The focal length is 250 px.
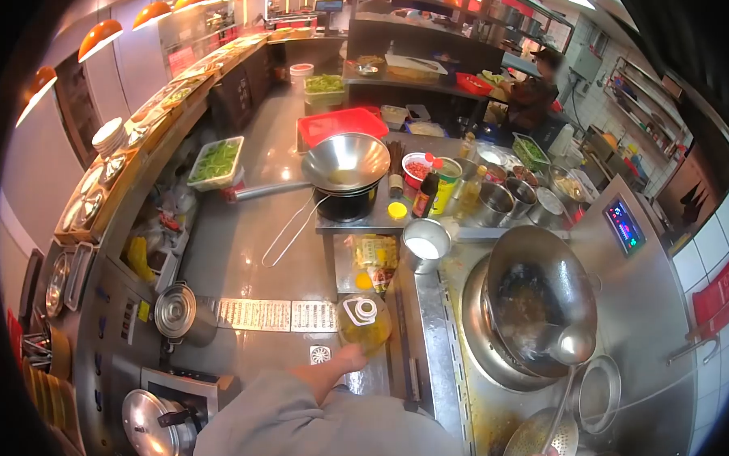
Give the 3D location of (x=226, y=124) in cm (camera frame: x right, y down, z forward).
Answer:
(-131.2, -99.3, 197.7)

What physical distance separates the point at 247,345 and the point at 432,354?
1.21 m

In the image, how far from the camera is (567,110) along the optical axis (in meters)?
2.55

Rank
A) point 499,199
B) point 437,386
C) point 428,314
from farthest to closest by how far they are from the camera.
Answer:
point 499,199 > point 428,314 > point 437,386

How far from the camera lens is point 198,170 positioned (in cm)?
168.9

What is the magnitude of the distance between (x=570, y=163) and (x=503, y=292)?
3222mm

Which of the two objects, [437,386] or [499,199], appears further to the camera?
[499,199]

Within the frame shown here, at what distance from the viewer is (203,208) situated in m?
2.02

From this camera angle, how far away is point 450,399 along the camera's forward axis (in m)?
0.50

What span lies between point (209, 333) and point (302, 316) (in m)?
0.67

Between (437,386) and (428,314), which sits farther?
(428,314)

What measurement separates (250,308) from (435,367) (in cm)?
132.2

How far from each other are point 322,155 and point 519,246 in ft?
2.12

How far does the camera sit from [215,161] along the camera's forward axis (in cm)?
176.0

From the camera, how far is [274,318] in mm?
1437

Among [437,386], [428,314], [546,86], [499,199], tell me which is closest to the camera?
[437,386]

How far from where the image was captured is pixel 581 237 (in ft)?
2.78

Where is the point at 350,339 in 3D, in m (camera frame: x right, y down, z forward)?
(-0.076, 0.571, 1.207)

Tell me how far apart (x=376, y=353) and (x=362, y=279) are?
0.44 metres

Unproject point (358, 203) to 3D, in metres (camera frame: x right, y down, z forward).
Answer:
(-0.020, -0.082, 0.833)

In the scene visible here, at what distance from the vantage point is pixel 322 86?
1.94 meters

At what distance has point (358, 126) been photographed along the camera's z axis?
1.08 m
